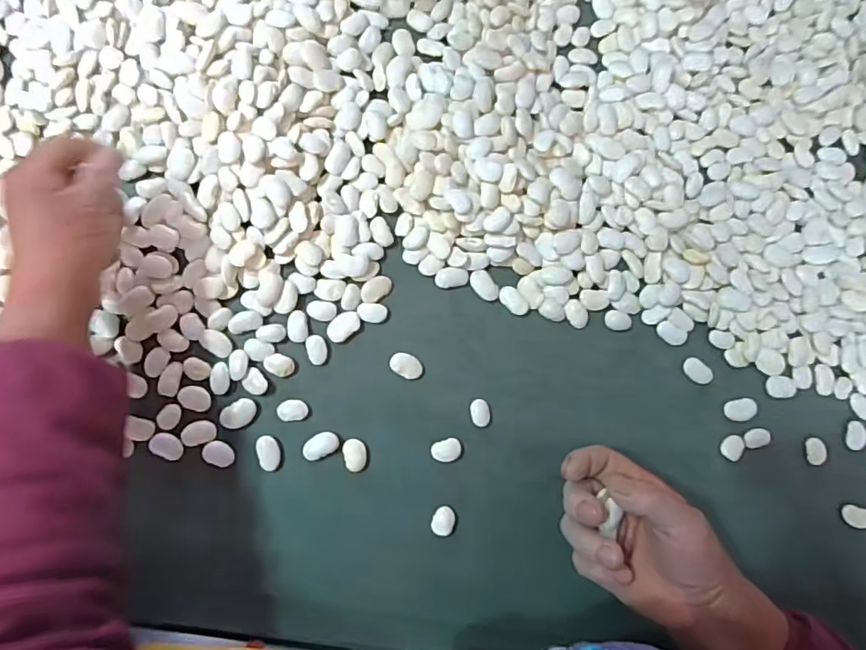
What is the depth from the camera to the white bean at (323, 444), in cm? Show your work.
Edge pixels: (302, 455), (339, 437)
Real span parallel to the image plane ≈ 3.0 cm
Span in the image = √((339 − 302)² + (455 − 437)²) = 41 px
Focal length ≈ 530 px
Depth = focal length × real span ÷ span in the image = 530 × 3.0 ÷ 41 = 38.8 cm
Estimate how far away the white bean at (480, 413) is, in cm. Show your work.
Edge pixels: (480, 398), (480, 427)
Real span parallel to the image plane ≈ 2.3 cm
Span in the image = 427 − 398 = 29 px
Depth = focal length × real span ÷ span in the image = 530 × 2.3 ÷ 29 = 42.0 cm
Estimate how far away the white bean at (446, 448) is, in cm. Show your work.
Edge pixels: (430, 450), (462, 450)
Real span parallel to the image plane ≈ 2.5 cm
Span in the image = 462 − 430 = 32 px
Depth = focal length × real span ÷ span in the image = 530 × 2.5 ÷ 32 = 41.4 cm
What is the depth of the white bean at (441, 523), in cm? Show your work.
Edge pixels: (444, 505), (444, 537)
Real span parallel to the image plane ≈ 2.3 cm
Span in the image = 537 − 505 = 32 px
Depth = focal length × real span ÷ span in the image = 530 × 2.3 ÷ 32 = 38.1 cm
